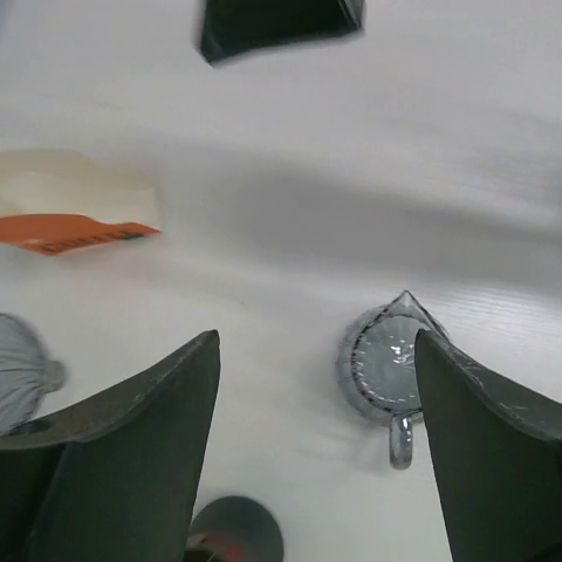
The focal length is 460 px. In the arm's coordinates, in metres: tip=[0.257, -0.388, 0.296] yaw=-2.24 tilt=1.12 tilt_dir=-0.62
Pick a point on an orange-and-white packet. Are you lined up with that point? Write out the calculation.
Orange-and-white packet: pixel (46, 201)
Spot straight below the gripper: (349, 374)
Offset right in the picture ~ -0.250 m
Offset up in the picture ~ 0.140 m
Picture right, in the arm's axes = (cos(yaw), sin(yaw)) = (cos(-2.24), sin(-2.24)) = (-0.620, -0.784)
Picture up, in the arm's axes = (-sin(yaw), cos(yaw)) = (0.784, -0.620)
Move = offset right * picture right + offset up * picture up = -0.250 * (-0.620, -0.784) + 0.140 * (0.784, -0.620) = (0.265, 0.109) m
New position = tip + move = (0.257, -0.388) + (0.265, 0.109) = (0.522, -0.279) m
Length of the move = sqrt(0.265**2 + 0.109**2) = 0.287 m
Lined up (within 0.02 m)? 0.287 >= 0.02, so no
